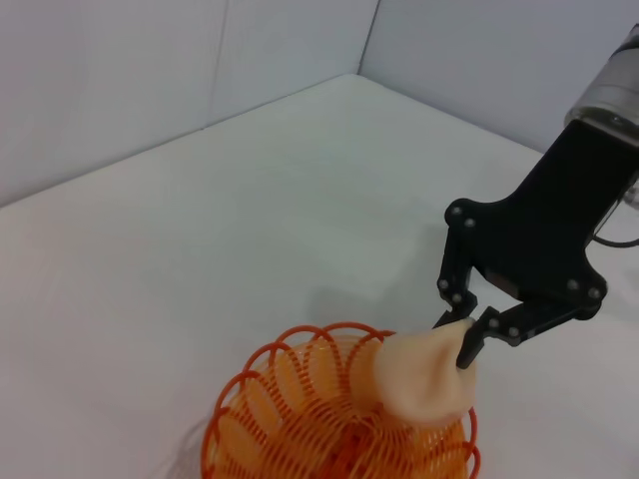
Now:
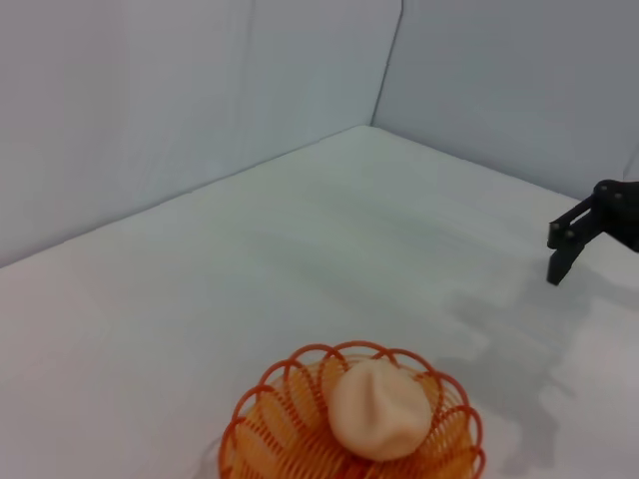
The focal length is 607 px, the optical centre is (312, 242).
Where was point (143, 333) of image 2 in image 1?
[117, 303]
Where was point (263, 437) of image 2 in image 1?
[247, 426]
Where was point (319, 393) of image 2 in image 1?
[306, 376]
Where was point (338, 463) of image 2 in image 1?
[325, 452]
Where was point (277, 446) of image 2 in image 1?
[261, 434]
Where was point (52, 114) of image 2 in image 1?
[15, 57]
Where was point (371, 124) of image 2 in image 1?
[359, 72]
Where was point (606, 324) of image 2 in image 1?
hidden
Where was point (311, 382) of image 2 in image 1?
[297, 365]
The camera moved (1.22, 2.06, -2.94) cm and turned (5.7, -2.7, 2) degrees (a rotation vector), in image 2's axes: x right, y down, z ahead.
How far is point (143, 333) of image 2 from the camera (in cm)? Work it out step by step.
Match in image 1: (117, 303)
Lens distortion: small
Without the rotation = (117, 303) rotated by (-5.7, 2.7, -2) degrees = (149, 370)
Shift in y = 370 - 333 = 37 px
Pixels from centre = 370 - 242 = 128 px
Depth = (focal length * move down - pixels from centre * move ahead) / shift = (607 * 2.06 - 128 * (-2.94)) / 37 = (1250.42 - (-376.32)) / 37 = 1626.74 / 37 = 44.0 cm
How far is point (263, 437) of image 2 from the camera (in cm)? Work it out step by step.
Match in image 1: (247, 426)
Lens distortion: small
Without the rotation = (247, 426) rotated by (-5.7, 2.7, -2) degrees = (282, 495)
Shift in y = 495 - 437 = 58 px
Pixels from centre = 495 - 242 = 253 px
Depth = (focal length * move down - pixels from centre * move ahead) / shift = (607 * 2.06 - 253 * (-2.94)) / 58 = (1250.42 - (-743.82)) / 58 = 1994.24 / 58 = 34.4 cm
